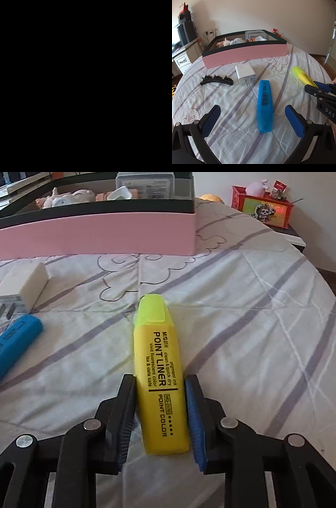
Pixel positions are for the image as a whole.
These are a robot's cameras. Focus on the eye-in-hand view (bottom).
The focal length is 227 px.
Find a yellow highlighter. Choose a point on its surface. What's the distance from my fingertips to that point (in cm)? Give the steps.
Where the fingertips would meet: at (160, 387), depth ≈ 12.9 cm
Yellow highlighter: at (159, 360), depth ≈ 11.5 cm
Forward = object depth - fingertip depth = 11.5 - 12.9 = -1.4 cm
Right of the fingertips ≈ -0.1 cm
Down from the fingertips ≈ -1.8 cm
Straight-line distance = √(forward² + right² + down²) = √((-1.4)² + (-0.1)² + (-1.8)²) = 2.3 cm
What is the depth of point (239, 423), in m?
0.07
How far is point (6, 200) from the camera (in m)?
0.80
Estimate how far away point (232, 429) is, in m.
0.07
